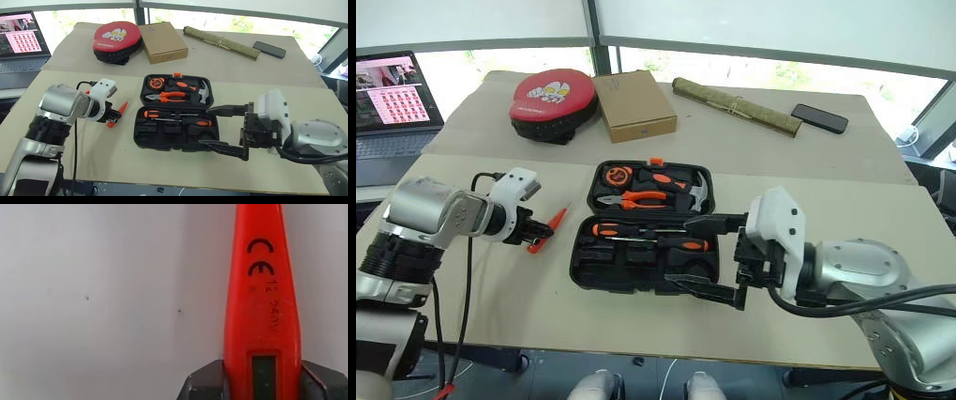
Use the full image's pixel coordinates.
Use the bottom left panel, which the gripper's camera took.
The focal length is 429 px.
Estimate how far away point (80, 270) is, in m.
0.098
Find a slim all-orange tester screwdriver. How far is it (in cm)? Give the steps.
Position in the image: (261, 309)
Edges: (224, 341), (299, 340)
Size in pixels = sqrt((299 - 224)^2 + (341 - 340)^2) = 75 px
Actual size: about 1.6 cm
Distance from the camera = focal length * actual size / size in pixels = 429 * 1.6 / 75 = 9.2 cm
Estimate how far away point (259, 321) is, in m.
0.089
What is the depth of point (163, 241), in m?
0.097
